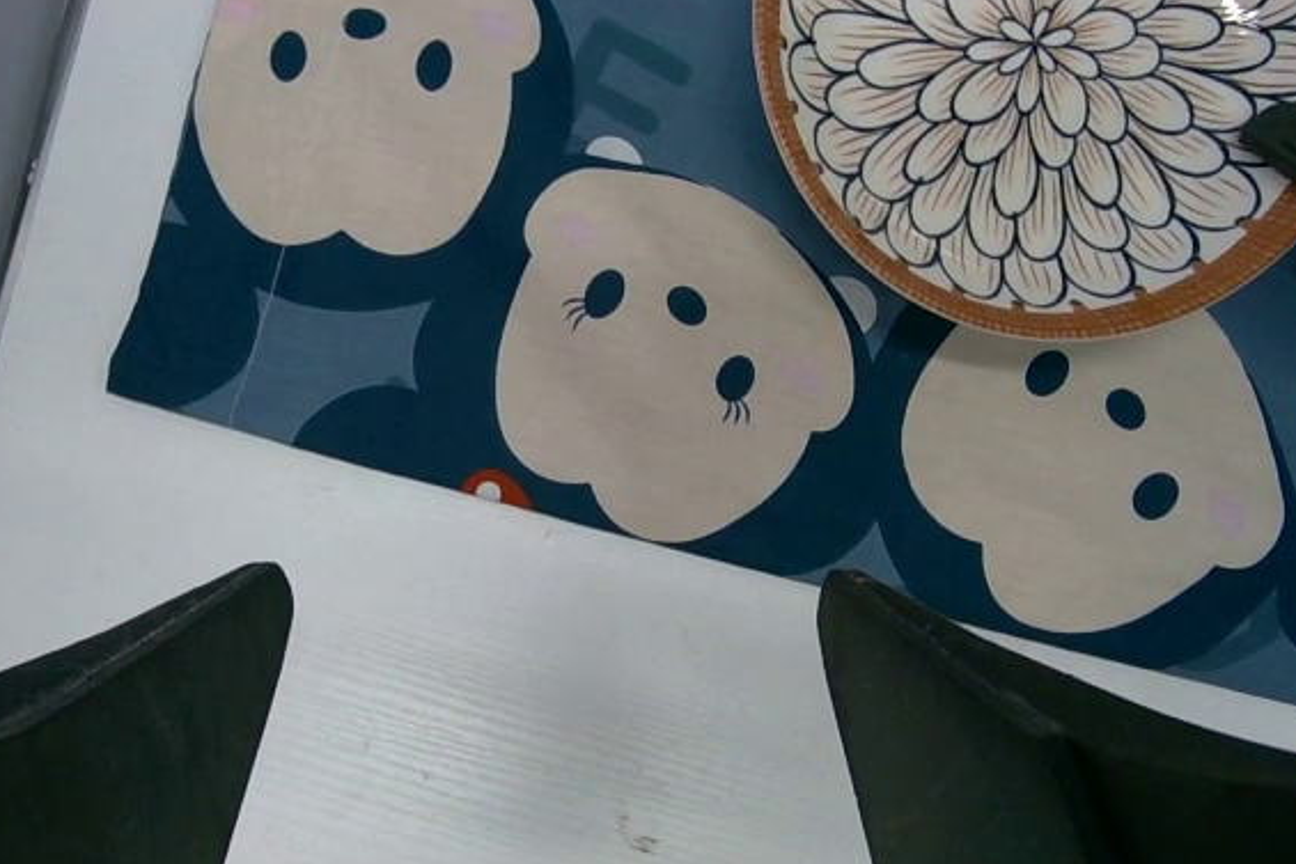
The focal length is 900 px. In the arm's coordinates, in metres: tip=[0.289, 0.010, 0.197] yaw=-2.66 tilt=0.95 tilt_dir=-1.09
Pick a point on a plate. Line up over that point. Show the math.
Plate: at (1012, 101)
Going straight down, the gripper lands at: (570, 561)
Error right in the picture: about 0.157 m
Error up in the picture: about 0.164 m
Picture right, in the arm's axes = (cos(yaw), sin(yaw)) = (cos(-2.66), sin(-2.66)) = (-0.886, -0.463)
Picture up, in the arm's axes = (-sin(yaw), cos(yaw)) = (0.463, -0.886)
Move = error right * picture right + error up * picture up = 0.157 * (-0.886, -0.463) + 0.164 * (0.463, -0.886) = (-0.063, -0.218) m
Target = tip + move = (0.289, 0.010) + (-0.063, -0.218) = (0.226, -0.208) m
Distance to move = sqrt((-0.063)^2 + (-0.218)^2) = 0.227 m
Lined up already (within 0.02 m)? 0.227 >= 0.02, so no
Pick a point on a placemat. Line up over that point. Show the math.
Placemat: at (492, 248)
Going straight down, the gripper lands at: (570, 561)
Error right in the picture: about -0.030 m
Error up in the picture: about 0.116 m
Picture right, in the arm's axes = (cos(yaw), sin(yaw)) = (cos(-2.66), sin(-2.66)) = (-0.886, -0.463)
Picture up, in the arm's axes = (-sin(yaw), cos(yaw)) = (0.463, -0.886)
Move = error right * picture right + error up * picture up = -0.030 * (-0.886, -0.463) + 0.116 * (0.463, -0.886) = (0.080, -0.089) m
Target = tip + move = (0.289, 0.010) + (0.080, -0.089) = (0.369, -0.079) m
Distance to move = sqrt(0.080^2 + (-0.089)^2) = 0.120 m
Lined up already (within 0.02 m)? 0.120 >= 0.02, so no
